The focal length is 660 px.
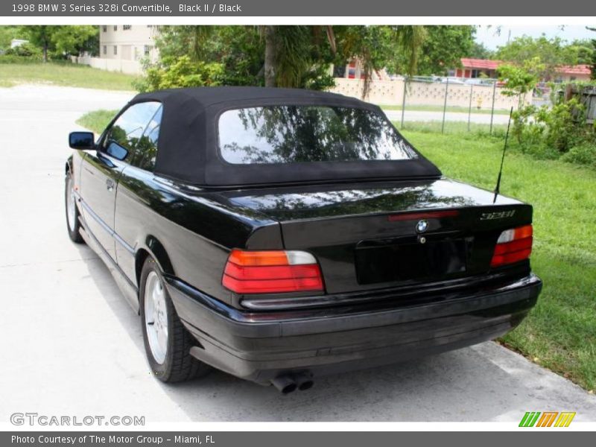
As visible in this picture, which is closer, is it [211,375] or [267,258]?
[267,258]

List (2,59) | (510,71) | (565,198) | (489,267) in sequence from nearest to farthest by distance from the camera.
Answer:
1. (489,267)
2. (565,198)
3. (510,71)
4. (2,59)

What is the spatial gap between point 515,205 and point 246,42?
13801 millimetres

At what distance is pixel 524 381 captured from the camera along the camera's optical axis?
388 cm

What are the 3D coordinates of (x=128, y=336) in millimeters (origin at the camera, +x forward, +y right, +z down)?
(4414, -1130, 753)

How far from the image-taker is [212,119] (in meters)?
3.91

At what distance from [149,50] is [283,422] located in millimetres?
21701

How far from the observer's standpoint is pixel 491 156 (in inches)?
539

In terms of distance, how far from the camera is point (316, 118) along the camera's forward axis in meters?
4.20

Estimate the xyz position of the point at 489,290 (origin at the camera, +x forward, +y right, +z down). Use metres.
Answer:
(3.45, 1.00, 0.35)

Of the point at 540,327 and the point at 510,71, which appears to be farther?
the point at 510,71

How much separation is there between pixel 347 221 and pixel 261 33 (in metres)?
8.30

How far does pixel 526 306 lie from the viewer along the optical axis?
3.58 metres

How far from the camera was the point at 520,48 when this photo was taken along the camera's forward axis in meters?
58.8

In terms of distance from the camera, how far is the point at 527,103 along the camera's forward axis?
1542 cm

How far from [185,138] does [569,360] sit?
271 centimetres

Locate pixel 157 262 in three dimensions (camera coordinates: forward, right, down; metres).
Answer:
(3.63, -0.77, 0.21)

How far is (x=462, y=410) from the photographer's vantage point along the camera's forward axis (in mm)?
3531

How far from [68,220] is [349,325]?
4.55m

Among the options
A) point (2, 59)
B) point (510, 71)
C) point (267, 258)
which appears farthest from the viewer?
point (2, 59)

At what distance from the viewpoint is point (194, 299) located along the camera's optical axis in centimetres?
321

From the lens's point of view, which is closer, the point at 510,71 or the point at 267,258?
the point at 267,258

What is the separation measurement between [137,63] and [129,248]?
54888 mm
